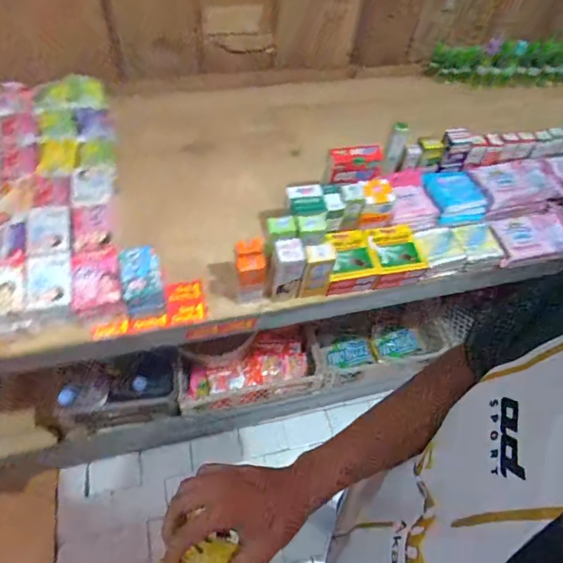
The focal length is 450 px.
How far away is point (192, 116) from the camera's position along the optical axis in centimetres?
119.0

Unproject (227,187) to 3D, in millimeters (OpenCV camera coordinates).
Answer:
(-116, -199, 944)

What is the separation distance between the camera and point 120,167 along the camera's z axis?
32.94 inches

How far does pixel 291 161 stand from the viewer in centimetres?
97.8

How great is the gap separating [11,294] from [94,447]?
732mm

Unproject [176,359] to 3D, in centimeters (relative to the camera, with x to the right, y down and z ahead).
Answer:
(-29.5, 22.0, 125.3)

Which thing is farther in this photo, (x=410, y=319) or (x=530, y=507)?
(x=410, y=319)

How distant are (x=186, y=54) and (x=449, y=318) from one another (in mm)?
1071

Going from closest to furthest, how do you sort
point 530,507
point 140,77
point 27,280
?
1. point 530,507
2. point 27,280
3. point 140,77

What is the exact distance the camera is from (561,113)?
1295 millimetres

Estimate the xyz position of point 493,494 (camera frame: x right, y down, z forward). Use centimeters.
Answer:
(13.2, 13.3, 27.8)

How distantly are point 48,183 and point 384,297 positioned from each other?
2.048 feet

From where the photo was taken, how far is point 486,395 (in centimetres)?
31.9

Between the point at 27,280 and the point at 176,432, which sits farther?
the point at 176,432

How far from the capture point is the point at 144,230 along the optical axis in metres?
0.873

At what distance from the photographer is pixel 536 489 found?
0.820ft

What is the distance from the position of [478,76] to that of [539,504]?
1.167 metres

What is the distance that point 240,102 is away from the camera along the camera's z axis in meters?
1.109

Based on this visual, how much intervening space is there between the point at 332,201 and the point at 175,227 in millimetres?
341

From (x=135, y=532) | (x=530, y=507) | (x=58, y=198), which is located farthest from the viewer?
(x=135, y=532)

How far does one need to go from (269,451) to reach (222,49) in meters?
1.125

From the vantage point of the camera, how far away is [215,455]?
4.460 ft

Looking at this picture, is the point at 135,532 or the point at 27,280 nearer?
the point at 27,280
